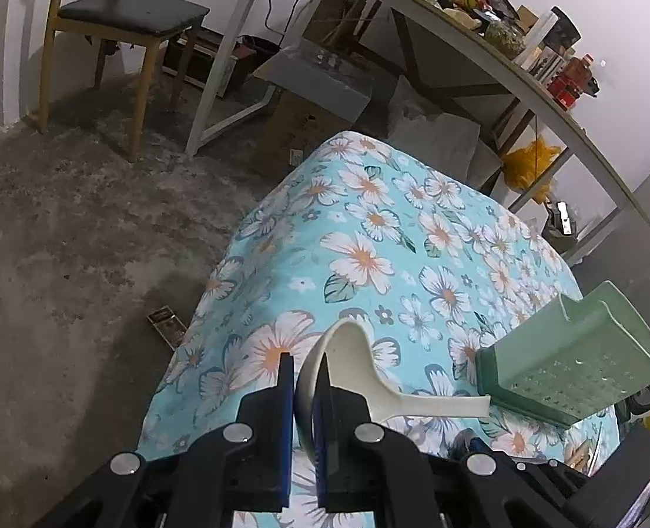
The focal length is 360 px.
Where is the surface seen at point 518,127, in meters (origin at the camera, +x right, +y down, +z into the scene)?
(0.837, -0.588, 1.313)

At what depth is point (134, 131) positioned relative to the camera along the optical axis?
2.781ft

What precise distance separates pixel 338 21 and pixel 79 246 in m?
1.294

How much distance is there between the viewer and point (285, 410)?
89 millimetres

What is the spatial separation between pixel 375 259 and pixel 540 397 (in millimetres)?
213

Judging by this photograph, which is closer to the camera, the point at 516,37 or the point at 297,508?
the point at 297,508

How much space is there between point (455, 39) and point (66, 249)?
38.60 inches

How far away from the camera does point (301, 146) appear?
1.076 meters

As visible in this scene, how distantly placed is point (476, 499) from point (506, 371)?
26.4 cm

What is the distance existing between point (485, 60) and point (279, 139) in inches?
25.86

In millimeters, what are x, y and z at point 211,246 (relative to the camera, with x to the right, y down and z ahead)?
(-287, -45, 884)

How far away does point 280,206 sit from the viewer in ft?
1.265

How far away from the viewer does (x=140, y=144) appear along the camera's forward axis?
980 mm

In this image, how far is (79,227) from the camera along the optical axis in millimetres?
719

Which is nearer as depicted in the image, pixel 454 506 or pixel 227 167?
pixel 454 506

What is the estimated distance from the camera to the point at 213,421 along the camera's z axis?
192 millimetres

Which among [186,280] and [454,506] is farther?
[186,280]

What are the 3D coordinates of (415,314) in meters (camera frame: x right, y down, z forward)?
(0.079, 0.043, 0.303)

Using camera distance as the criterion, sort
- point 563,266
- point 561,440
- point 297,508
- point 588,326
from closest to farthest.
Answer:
point 297,508 → point 588,326 → point 561,440 → point 563,266

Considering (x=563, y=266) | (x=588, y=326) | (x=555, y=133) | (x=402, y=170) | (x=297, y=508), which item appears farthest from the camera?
(x=555, y=133)

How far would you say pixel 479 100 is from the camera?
151.9cm

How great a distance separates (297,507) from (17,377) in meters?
0.638

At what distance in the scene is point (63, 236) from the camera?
682 mm
